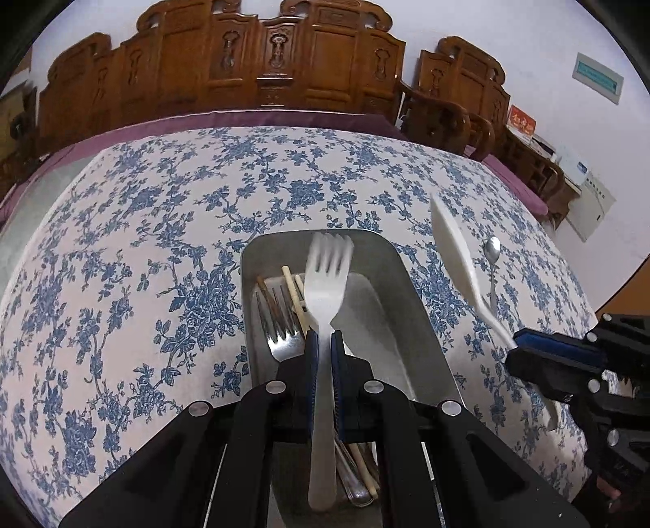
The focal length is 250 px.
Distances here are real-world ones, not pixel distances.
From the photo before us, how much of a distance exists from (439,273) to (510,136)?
1.54 metres

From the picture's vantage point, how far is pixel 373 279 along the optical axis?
0.23m

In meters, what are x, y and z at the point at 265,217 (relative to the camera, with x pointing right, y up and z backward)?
(-0.068, 0.067, -0.276)

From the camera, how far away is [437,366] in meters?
0.15

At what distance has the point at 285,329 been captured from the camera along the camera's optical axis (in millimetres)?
194

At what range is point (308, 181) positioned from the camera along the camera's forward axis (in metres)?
0.34

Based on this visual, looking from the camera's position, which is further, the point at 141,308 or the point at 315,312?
the point at 141,308

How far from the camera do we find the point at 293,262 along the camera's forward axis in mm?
216

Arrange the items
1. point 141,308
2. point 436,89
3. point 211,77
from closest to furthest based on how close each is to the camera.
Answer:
point 141,308
point 211,77
point 436,89

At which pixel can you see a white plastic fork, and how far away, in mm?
(327, 272), 145 mm

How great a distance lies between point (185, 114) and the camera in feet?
2.60

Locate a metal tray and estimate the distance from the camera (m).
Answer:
[423, 325], 0.168 m

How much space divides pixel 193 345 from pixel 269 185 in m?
0.23

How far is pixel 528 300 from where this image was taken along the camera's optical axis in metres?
0.27

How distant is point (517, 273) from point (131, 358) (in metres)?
0.49

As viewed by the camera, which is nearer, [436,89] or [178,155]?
[178,155]

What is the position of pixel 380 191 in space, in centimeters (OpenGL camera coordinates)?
(8.3, 12.7, -35.4)

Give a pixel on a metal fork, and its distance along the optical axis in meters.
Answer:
[280,329], 0.193 meters

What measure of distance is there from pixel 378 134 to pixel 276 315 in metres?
0.91

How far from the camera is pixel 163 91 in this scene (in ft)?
2.35
